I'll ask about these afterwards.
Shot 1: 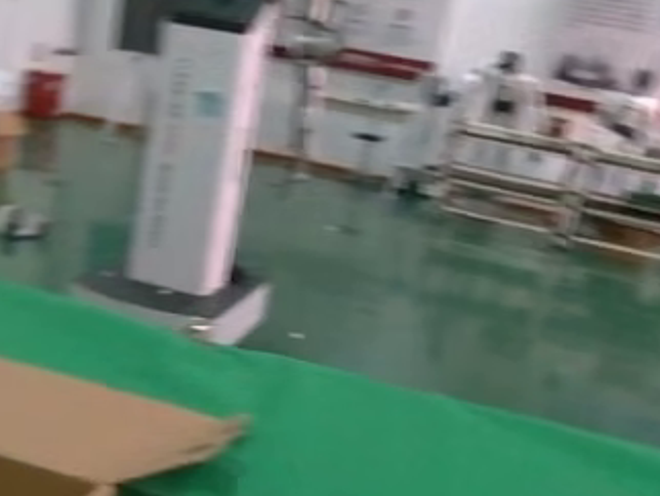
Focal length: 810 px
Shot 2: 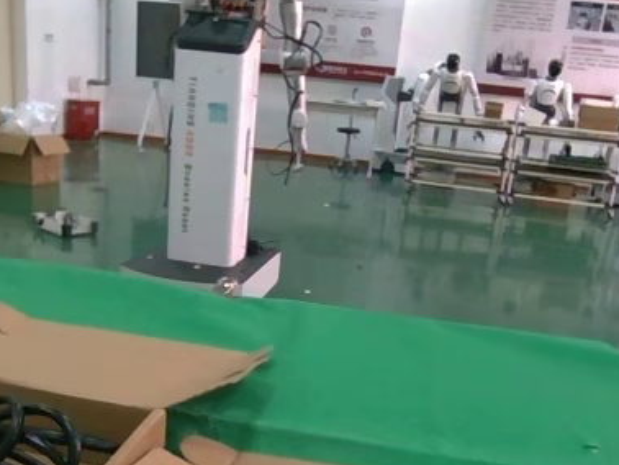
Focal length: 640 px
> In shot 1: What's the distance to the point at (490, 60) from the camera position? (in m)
6.49 metres
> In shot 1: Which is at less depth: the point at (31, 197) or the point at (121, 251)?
the point at (121, 251)
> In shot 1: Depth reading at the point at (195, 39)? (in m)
2.53 metres
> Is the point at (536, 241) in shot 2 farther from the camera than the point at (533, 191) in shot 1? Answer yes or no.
no
